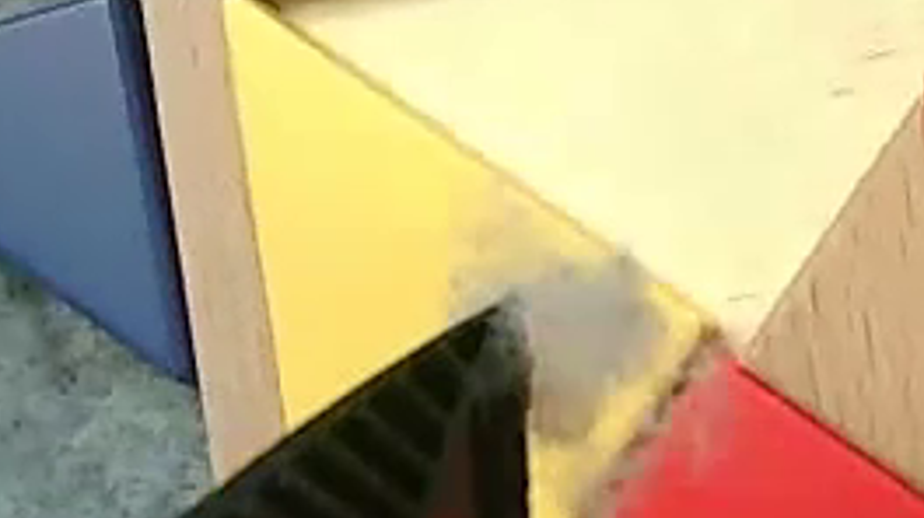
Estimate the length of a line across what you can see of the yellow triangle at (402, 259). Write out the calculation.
Physical size: about 3.7 cm
Edge pixels: (287, 426), (475, 156)
Apparent size = sqrt((475 - 287)^2 + (426 - 156)^2) = 329 px
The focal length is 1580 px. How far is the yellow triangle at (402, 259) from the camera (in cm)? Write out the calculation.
Distance = focal length * physical size / apparent size = 1580 * 3.7 / 329 = 17.8 cm
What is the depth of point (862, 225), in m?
0.17
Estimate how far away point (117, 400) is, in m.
0.19
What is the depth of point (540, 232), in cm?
17.1
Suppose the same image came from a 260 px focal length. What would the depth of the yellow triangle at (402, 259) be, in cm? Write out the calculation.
Distance = focal length * physical size / apparent size = 260 * 3.7 / 329 = 2.9 cm
